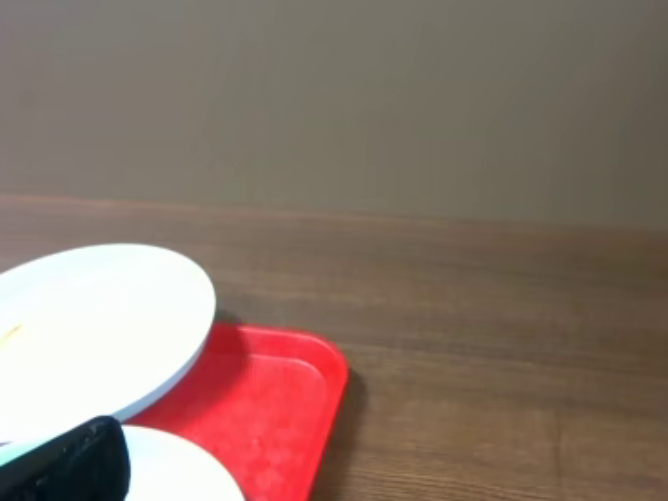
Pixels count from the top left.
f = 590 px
Question: Which lies at the greater depth: the spot at pixel (x=445, y=244) or the spot at pixel (x=627, y=334)?
Answer: spot at pixel (x=445, y=244)

Question: Is the spot at pixel (x=471, y=216) more in the foreground than the spot at pixel (x=609, y=276)? True or false?
Answer: false

Question: Guess how far the spot at pixel (x=280, y=276) is from the lens. Use meters. Leave out the unit.
Answer: 0.515

Question: How far does the camera sit from the spot at pixel (x=563, y=127) in meters? Leave out the unit.
Answer: 0.539

Question: Distance of the spot at pixel (x=592, y=249) from the lens in meters? Leave out the unit.
Answer: 0.534

Question: Taking depth into account, what's the distance between the spot at pixel (x=627, y=334) and the spot at pixel (x=280, y=276) in meters? Leave out the unit.
Answer: 0.283

